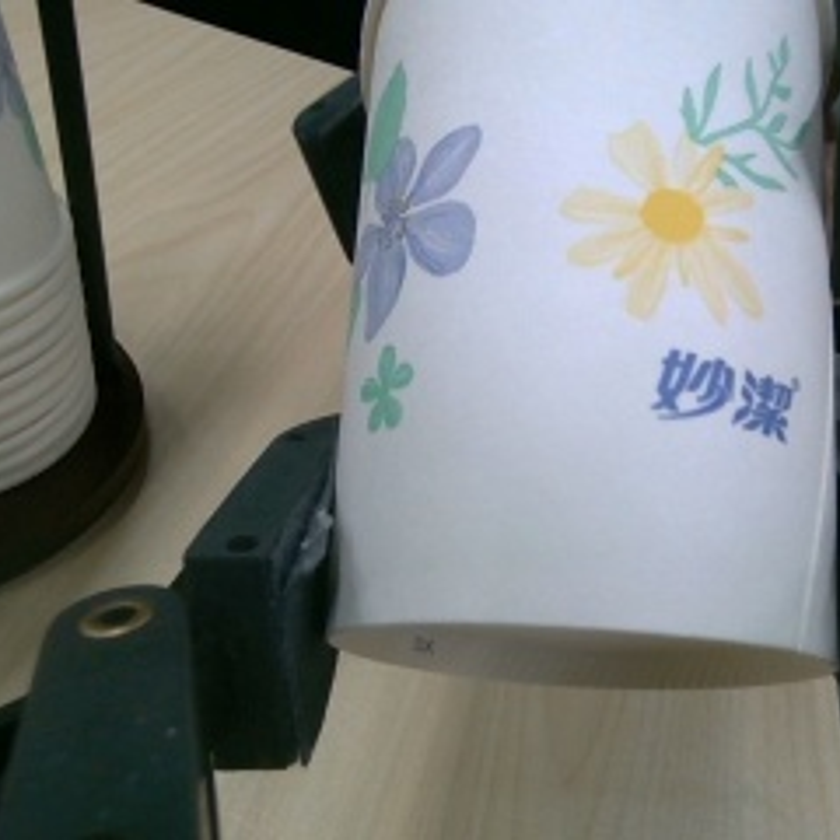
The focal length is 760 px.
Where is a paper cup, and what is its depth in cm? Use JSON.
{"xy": [586, 442], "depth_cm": 6.8}
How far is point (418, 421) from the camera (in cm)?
7.4
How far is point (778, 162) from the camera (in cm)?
7.5
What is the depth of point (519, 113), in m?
0.073
